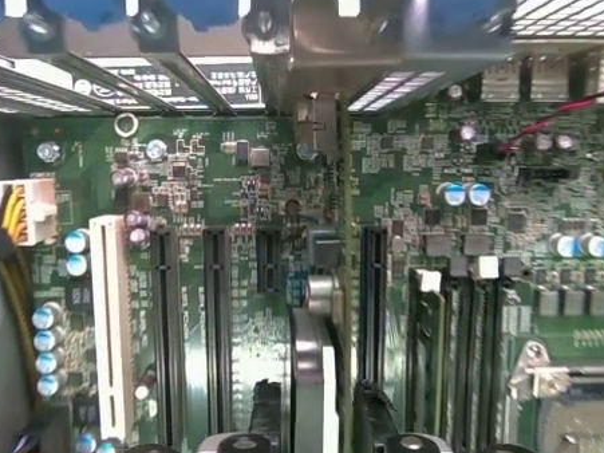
1. Depth to the CPU socket near [592, 405], please. In inches, please. Use a full sentence.
The z-distance from the camera to the CPU socket near [592, 405] is 8.6 in.
2. am i right that pixel [364, 24] is further from camera than pixel [597, 347]
no
3. Tell me how far into the scene the green motherboard near [225, 176] sits, measured from the camera. In inches, please. Use a full sentence.
From the viewpoint of this photo, the green motherboard near [225, 176] is 8.1 in away.
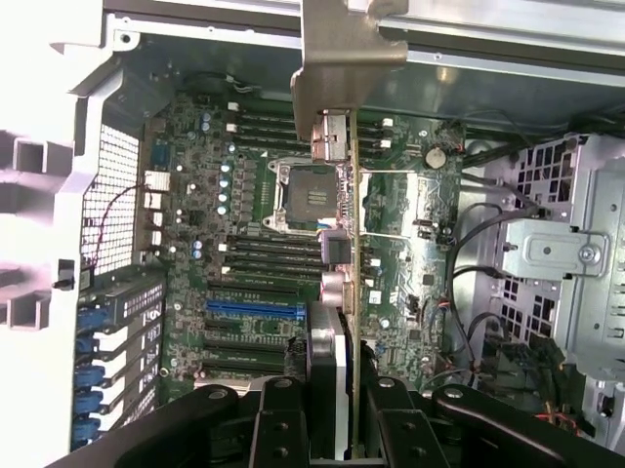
4. Depth to the CPU socket near [298, 191], please. In inches, please. Use a full sentence.
The z-distance from the camera to the CPU socket near [298, 191] is 14.9 in.
5. am i right that pixel [533, 19] is further from camera than pixel [519, 56]
yes
6. Tell me how far into the scene pixel [408, 90] sits, measured from the camera. In inches, please. Use a full sentence.
From the viewpoint of this photo, pixel [408, 90] is 12.1 in away.
